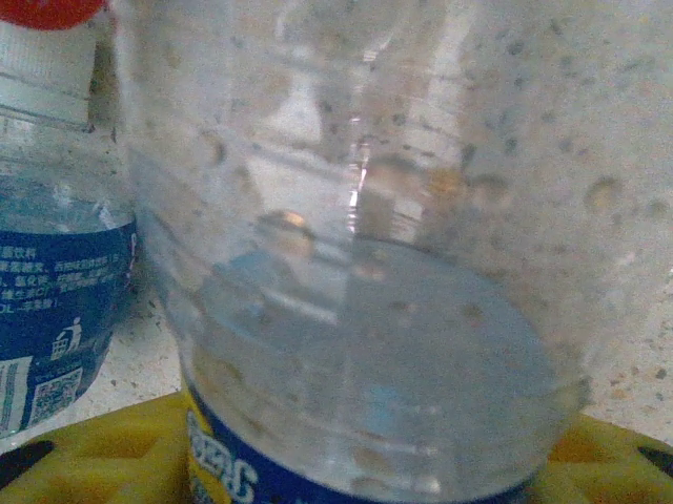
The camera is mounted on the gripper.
Q: Looking at this photo, is the point at column 583, row 384 or the point at column 110, row 321 farther from where the picture was taken?
A: The point at column 110, row 321.
Q: What depth would a depth sensor at the camera report for the blue label at pixel column 65, row 299?
A: About 9 centimetres.
Q: How far is the point at column 557, row 289 from where the picture was taken?
A: About 8 centimetres.
Q: What's the as-the-crow-flies distance from the point at column 110, row 321 to the point at column 583, row 384?
A: About 11 centimetres.
